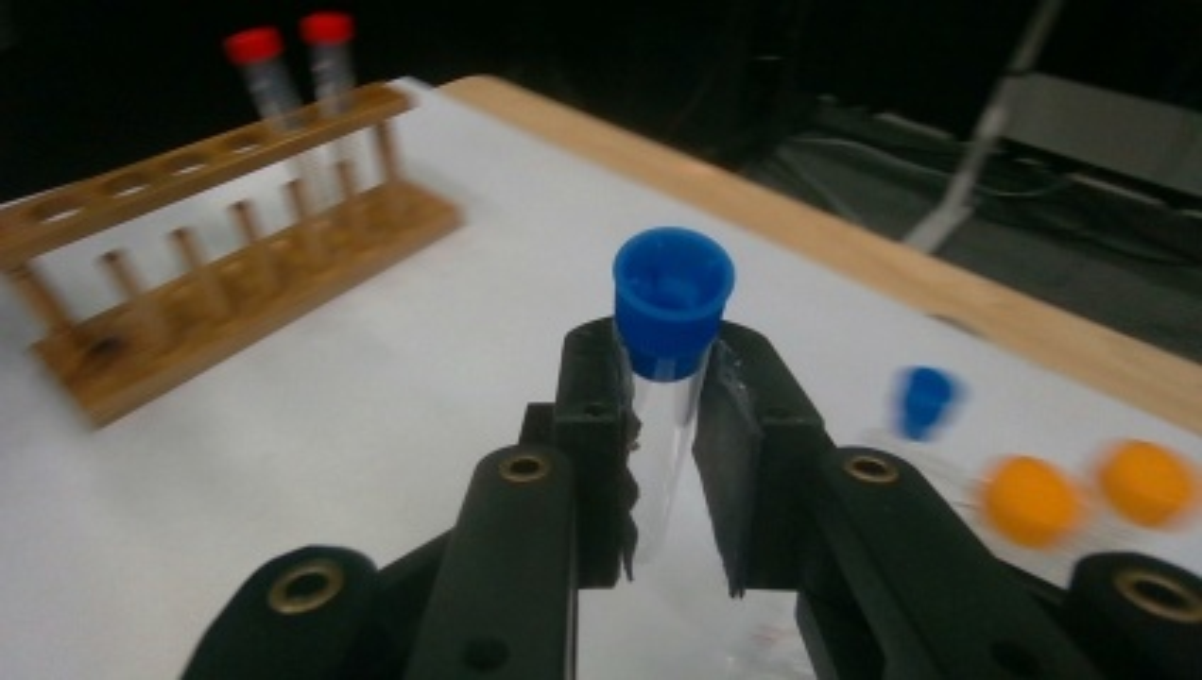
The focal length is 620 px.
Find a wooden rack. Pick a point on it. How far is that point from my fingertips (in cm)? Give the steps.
Where the fingertips would meet: at (648, 375), depth ≈ 11.2 cm
Wooden rack: at (117, 355), depth ≈ 31.4 cm
Ahead = object depth - fingertip depth = 31.4 - 11.2 = 20.2 cm
Right of the fingertips ≈ -25.7 cm
Down from the fingertips ≈ 0.2 cm
Straight-line distance = √(ahead² + right² + down²) = √(20.2² + (-25.7)² + 0.2²) = 32.7 cm
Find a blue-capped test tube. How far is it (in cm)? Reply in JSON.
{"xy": [673, 270], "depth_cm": 7.3}
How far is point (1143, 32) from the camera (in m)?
1.445
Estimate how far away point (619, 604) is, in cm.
24.5
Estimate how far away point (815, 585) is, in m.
0.074
